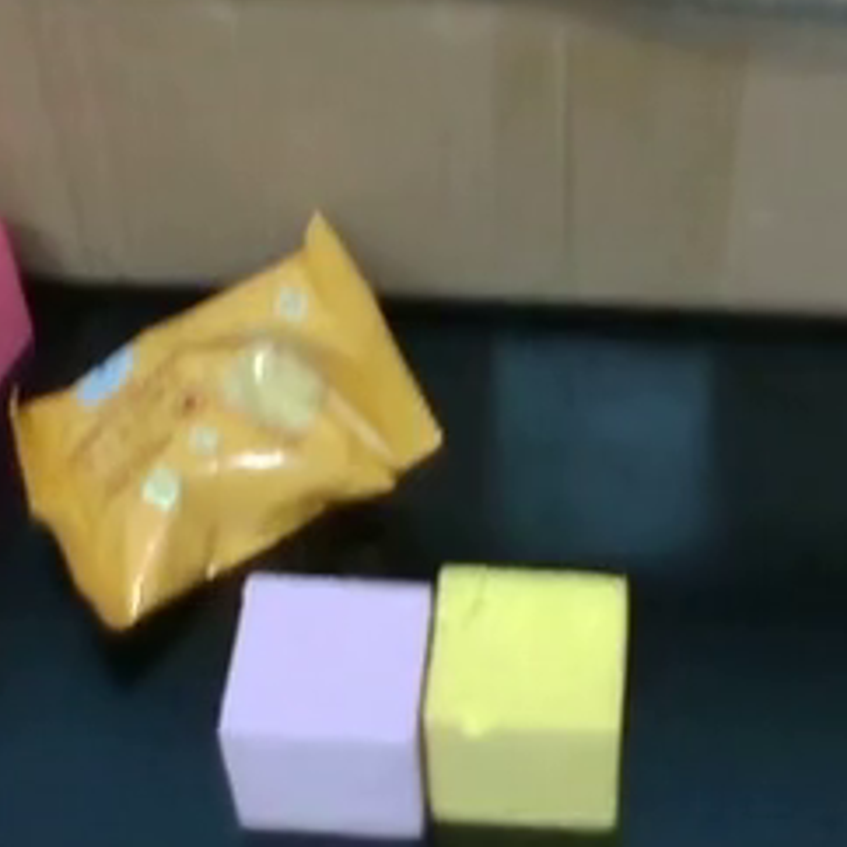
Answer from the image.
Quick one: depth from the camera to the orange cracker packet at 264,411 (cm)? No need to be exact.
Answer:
approximately 44cm
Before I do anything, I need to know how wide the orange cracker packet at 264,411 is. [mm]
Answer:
approximately 51mm
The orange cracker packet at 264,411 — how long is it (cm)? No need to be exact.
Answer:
approximately 8cm
